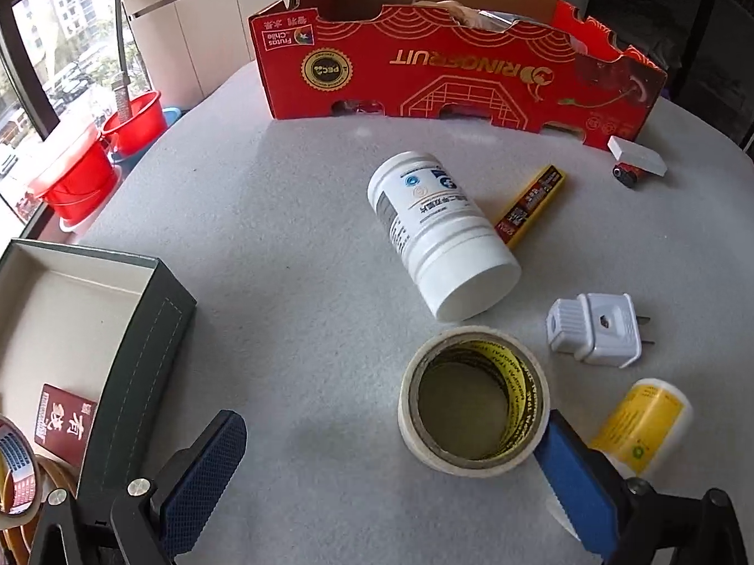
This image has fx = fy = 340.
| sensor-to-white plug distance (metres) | 0.12 |
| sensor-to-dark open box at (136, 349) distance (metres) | 0.11 |
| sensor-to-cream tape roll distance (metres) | 0.13 |
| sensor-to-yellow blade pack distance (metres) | 0.16 |
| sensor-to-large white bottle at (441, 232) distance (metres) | 0.12 |
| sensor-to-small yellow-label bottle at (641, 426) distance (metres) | 0.09 |
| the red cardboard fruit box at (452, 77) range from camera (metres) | 0.18 |
